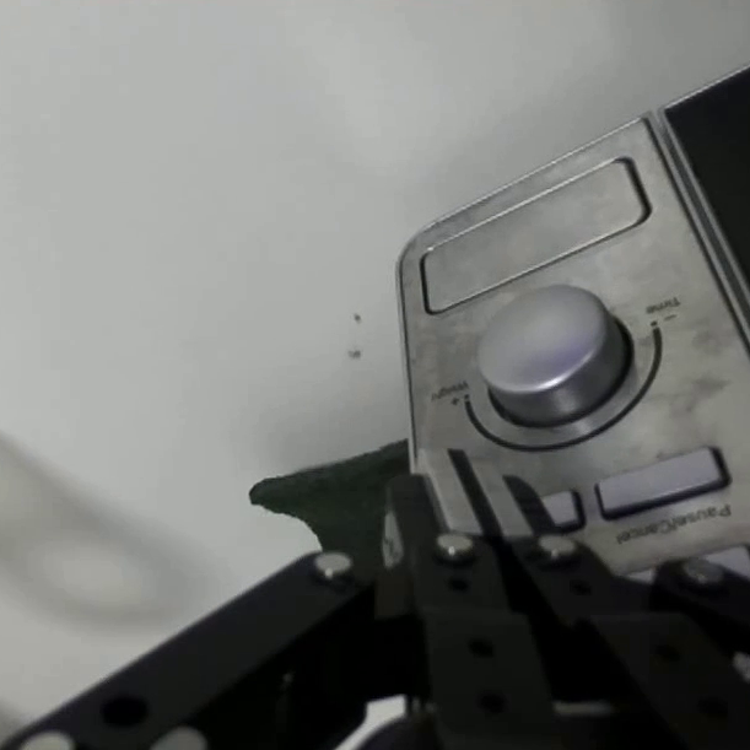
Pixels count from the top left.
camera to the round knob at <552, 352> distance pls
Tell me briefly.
Maybe 18.3 centimeters.
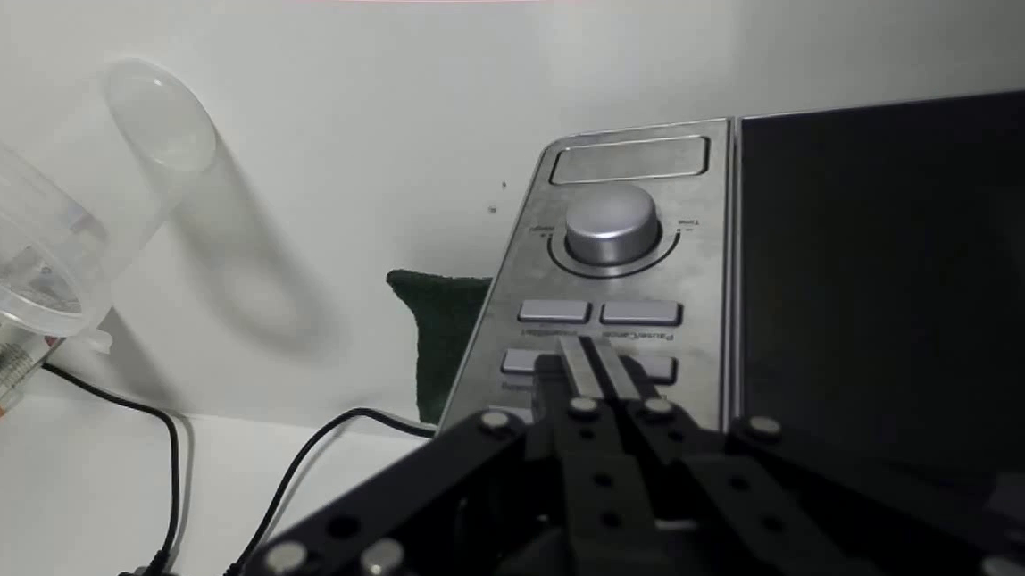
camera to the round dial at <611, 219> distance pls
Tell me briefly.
Maybe 20.6 centimeters.
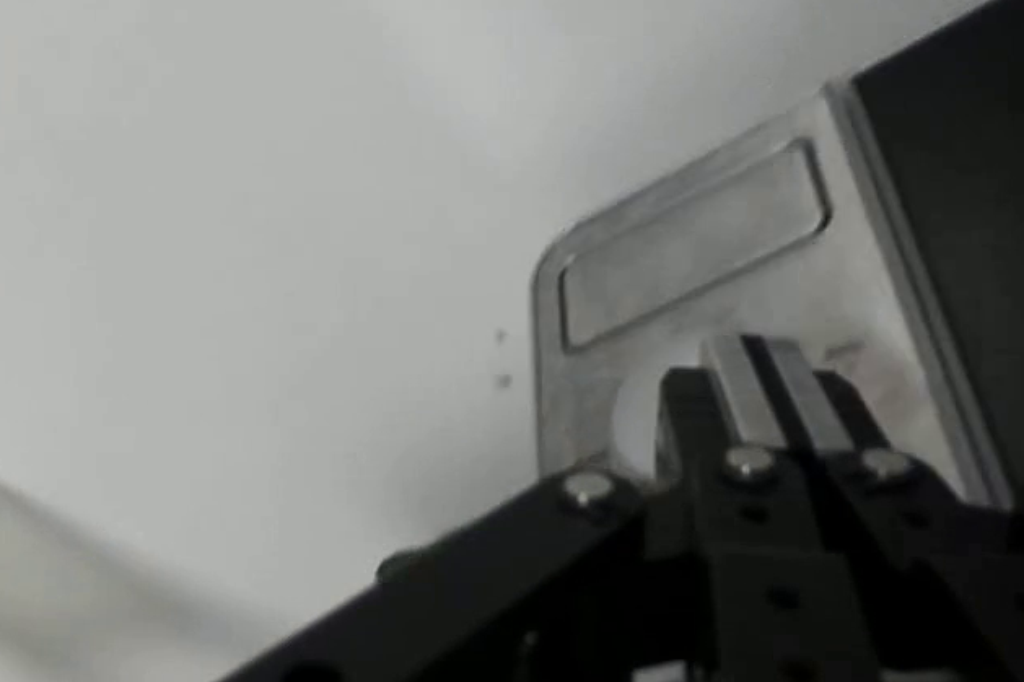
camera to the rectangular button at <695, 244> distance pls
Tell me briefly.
Maybe 22.9 centimeters.
